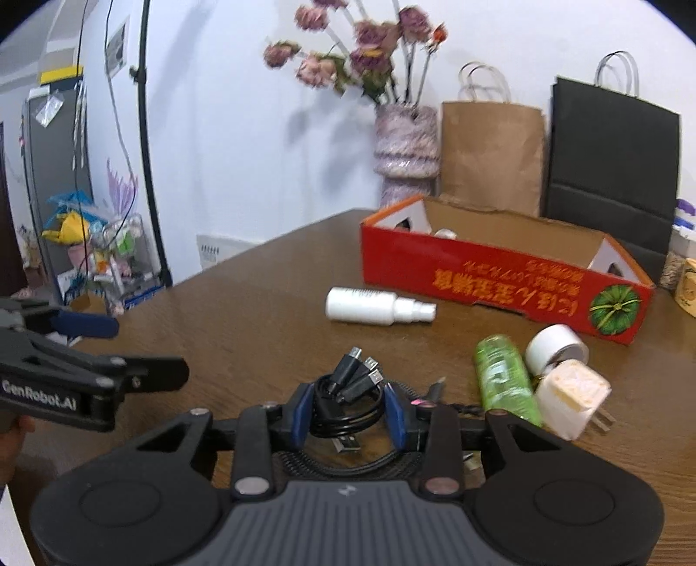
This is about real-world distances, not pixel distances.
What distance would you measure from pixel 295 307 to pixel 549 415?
256mm

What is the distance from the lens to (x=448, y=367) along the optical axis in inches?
9.66

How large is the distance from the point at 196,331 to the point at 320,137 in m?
0.664

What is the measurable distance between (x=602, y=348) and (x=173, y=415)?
387mm

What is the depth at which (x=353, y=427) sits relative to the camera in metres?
0.128

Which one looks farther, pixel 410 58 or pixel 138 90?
pixel 138 90

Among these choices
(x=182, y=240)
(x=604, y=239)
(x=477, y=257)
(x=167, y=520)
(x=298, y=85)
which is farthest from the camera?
(x=182, y=240)

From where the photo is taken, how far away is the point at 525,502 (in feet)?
0.151

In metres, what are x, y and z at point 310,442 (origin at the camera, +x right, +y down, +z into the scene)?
(-0.024, 0.078, 0.187)

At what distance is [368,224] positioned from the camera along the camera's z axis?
356 mm

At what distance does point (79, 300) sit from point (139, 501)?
2180 millimetres

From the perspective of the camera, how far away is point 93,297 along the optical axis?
150.7 centimetres

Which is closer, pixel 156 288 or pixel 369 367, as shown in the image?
pixel 369 367

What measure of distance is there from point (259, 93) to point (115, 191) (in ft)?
4.532

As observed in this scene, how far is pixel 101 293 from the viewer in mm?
1527

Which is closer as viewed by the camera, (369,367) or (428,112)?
(369,367)

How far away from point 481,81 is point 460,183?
239 mm

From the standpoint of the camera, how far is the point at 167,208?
1.272 meters

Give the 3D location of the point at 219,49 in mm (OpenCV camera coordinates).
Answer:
(-439, -894, 751)

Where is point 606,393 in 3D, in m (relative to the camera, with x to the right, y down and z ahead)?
(0.171, 0.053, 0.160)

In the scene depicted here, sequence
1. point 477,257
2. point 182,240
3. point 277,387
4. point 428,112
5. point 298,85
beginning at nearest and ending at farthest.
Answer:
point 277,387
point 477,257
point 428,112
point 298,85
point 182,240

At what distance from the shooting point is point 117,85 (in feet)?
3.608

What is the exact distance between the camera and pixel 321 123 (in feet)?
2.403
